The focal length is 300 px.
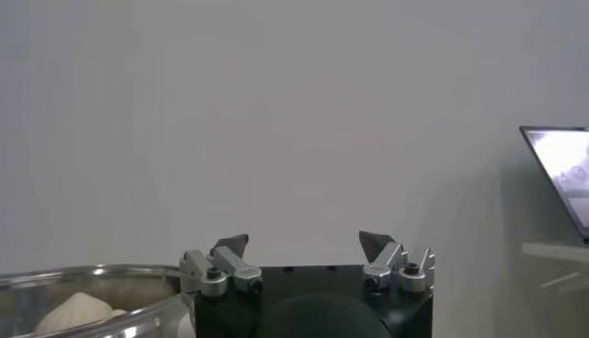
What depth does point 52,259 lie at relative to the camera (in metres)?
0.58

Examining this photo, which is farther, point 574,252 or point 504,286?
point 504,286

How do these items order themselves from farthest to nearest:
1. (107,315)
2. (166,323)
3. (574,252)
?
(574,252) → (107,315) → (166,323)

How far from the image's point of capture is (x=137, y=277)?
403 millimetres

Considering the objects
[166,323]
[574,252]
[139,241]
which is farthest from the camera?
[139,241]

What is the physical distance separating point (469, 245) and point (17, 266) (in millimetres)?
895

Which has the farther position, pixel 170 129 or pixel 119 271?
pixel 170 129

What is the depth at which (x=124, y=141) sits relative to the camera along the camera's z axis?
623mm

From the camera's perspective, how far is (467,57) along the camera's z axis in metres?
0.67

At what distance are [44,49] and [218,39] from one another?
0.35 metres

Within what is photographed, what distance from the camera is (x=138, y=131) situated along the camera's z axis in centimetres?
62.8

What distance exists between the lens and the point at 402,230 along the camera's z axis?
2.027 ft

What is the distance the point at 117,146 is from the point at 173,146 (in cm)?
11.3

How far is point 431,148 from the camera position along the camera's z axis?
2.098 ft

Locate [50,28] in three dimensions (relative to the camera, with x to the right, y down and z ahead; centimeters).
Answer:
(-50.6, -29.9, 61.6)

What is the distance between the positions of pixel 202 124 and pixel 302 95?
0.22 m

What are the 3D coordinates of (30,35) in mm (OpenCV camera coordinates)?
(-542, -284, 613)

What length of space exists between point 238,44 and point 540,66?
0.68 meters

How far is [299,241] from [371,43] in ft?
1.47

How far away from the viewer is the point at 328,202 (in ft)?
2.04

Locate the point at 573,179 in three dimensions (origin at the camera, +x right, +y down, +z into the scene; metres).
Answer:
(0.500, 0.009, 0.541)

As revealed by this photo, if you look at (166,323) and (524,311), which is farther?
(524,311)

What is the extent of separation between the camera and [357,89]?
64.2cm
